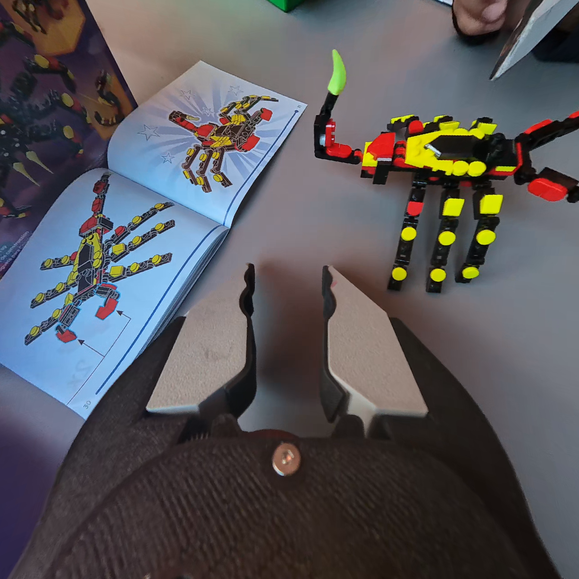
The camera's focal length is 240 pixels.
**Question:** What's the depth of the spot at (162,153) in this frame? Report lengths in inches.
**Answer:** 6.6

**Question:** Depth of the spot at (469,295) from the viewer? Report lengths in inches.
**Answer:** 6.4

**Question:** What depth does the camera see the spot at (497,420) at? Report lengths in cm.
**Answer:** 14.1

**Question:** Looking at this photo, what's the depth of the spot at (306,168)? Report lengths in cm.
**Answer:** 18.6

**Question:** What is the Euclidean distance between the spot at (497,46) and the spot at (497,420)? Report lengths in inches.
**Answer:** 13.1

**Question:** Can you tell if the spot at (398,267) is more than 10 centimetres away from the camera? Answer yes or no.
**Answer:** Yes

